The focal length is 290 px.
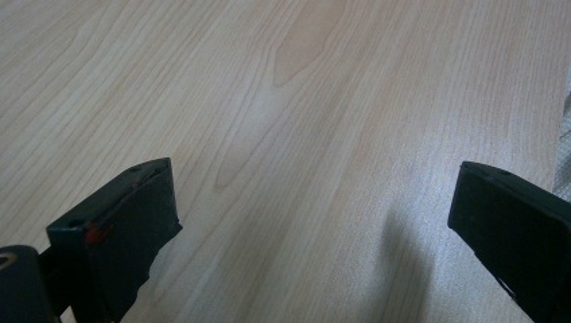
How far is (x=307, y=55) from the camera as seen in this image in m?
0.153

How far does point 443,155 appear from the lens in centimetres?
12.5

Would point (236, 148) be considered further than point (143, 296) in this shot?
Yes

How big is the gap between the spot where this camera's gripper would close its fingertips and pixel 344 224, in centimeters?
2.3

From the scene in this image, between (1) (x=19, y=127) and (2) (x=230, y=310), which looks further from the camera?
(1) (x=19, y=127)

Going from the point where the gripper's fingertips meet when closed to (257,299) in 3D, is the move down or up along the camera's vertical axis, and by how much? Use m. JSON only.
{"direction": "down", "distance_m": 0.044}

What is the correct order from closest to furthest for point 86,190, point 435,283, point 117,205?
point 117,205 < point 435,283 < point 86,190

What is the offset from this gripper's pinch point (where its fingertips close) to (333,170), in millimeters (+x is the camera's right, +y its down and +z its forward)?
(10, -3, 13)

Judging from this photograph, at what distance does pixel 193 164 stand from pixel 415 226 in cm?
9.7

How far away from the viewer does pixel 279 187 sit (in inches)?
4.89

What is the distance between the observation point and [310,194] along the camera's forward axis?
0.122 metres

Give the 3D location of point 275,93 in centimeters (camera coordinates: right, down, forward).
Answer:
(-0.4, -3.3, 14.5)

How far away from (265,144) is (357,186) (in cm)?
4.4

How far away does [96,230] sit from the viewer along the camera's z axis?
5.8cm

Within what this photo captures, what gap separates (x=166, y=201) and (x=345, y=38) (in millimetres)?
125

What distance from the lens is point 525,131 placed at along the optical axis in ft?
0.416

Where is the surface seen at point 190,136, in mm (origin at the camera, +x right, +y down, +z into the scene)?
(-44, -12, 138)

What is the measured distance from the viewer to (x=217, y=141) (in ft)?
0.445

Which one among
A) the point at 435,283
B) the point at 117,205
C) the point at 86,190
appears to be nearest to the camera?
the point at 117,205

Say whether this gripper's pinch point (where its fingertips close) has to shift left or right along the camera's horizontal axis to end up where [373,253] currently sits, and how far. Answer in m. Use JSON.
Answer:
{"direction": "right", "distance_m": 0.023}

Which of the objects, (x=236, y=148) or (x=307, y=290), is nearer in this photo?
(x=307, y=290)

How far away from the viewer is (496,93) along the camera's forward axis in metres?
0.136

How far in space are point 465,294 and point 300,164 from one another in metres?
0.077

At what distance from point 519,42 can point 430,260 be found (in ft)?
0.405

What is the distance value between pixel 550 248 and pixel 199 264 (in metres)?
0.105

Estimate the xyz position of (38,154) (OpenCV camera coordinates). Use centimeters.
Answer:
(-11.9, -0.3, 14.0)

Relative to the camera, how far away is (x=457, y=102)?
13.5 cm
